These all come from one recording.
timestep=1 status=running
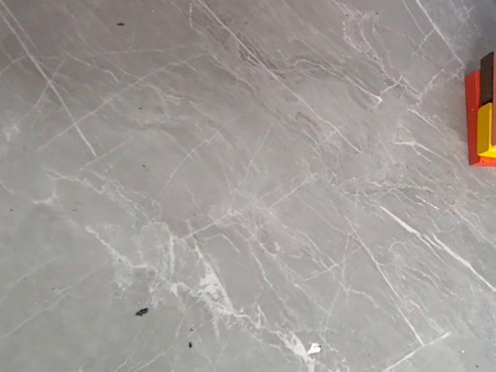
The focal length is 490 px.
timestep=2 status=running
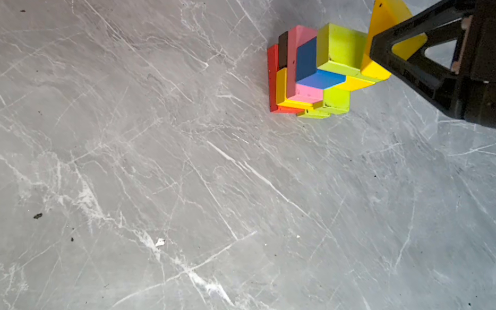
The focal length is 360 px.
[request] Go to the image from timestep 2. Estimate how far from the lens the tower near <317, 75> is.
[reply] 11.4 in
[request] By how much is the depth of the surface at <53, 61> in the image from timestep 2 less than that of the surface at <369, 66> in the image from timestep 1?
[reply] 2.2 in
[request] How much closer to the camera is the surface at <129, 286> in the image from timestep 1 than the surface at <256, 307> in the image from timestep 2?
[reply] 1.7 in
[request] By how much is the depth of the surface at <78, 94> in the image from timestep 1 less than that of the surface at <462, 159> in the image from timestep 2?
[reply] 6.9 in
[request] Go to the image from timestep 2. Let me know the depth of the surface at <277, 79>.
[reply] 13.4 in
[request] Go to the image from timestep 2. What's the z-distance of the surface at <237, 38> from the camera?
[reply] 13.5 in
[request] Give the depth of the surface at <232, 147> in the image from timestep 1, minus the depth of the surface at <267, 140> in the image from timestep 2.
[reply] -1.8 in
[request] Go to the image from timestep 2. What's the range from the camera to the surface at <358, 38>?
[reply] 11.3 in
